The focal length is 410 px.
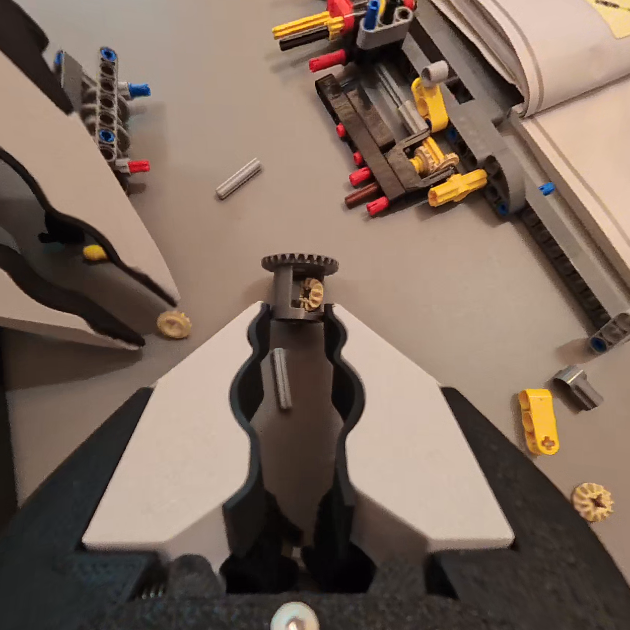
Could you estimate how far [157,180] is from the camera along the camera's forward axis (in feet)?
0.60

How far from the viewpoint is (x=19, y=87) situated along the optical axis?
0.11m

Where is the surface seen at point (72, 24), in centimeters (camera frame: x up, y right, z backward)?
(14.1, -12.0, -21.1)

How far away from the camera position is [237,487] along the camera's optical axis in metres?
0.07

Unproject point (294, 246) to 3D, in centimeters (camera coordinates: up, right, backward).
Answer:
(2.7, -0.9, -17.3)

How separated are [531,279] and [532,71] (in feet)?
0.28

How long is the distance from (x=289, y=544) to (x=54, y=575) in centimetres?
9.6

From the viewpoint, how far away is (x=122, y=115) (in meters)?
0.18

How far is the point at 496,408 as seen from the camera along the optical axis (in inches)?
5.96

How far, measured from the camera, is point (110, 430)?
0.08 metres

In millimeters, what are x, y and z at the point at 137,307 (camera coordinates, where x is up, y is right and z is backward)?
(1, -73, -164)

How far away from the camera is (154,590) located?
2.26 inches

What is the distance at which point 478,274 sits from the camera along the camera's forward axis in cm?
16.9

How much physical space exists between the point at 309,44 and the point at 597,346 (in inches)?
7.01

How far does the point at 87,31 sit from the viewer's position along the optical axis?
209 millimetres
